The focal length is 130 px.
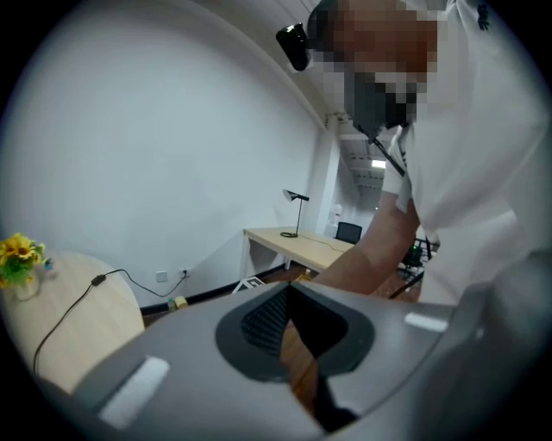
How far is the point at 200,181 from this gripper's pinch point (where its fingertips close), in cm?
100.5

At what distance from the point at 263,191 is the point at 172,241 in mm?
954

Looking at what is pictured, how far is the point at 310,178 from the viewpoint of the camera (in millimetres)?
2058

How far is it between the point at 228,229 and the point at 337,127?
2.59 metres

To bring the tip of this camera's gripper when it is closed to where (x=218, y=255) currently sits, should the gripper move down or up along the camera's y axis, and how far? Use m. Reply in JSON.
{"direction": "down", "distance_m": 0.287}

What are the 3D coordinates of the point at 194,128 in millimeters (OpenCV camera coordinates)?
(-584, -635, 720)

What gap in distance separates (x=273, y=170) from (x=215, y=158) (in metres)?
0.68

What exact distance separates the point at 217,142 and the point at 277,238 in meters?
0.96

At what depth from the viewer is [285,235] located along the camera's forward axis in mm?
1306

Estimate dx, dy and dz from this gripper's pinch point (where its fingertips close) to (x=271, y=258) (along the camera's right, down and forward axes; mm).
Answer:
(-85, 489, 1572)

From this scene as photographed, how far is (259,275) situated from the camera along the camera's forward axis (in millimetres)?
1563

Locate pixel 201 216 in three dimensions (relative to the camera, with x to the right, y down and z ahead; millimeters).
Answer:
(-588, -13, 928)

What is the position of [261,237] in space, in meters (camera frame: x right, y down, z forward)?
(-0.132, 0.165, 1.108)

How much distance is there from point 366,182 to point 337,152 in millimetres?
3233

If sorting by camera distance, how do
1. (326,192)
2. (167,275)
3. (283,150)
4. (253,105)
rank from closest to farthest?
(167,275), (253,105), (283,150), (326,192)

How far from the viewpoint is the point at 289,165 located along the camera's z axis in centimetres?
158.9

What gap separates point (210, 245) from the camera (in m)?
1.03

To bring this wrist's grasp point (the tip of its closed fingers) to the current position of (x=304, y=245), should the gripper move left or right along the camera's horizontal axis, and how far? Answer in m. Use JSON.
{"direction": "right", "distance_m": 0.238}

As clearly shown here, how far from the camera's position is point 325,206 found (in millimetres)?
2206

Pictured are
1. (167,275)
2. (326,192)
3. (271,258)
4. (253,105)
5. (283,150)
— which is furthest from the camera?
(326,192)

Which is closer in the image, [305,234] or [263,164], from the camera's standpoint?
[263,164]

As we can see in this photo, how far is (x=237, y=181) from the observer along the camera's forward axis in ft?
3.62

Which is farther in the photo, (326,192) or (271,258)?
(326,192)

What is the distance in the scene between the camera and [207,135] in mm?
807

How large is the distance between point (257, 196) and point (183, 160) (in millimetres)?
752

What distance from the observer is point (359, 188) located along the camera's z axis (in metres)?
4.82

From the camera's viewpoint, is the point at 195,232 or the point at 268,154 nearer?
the point at 195,232
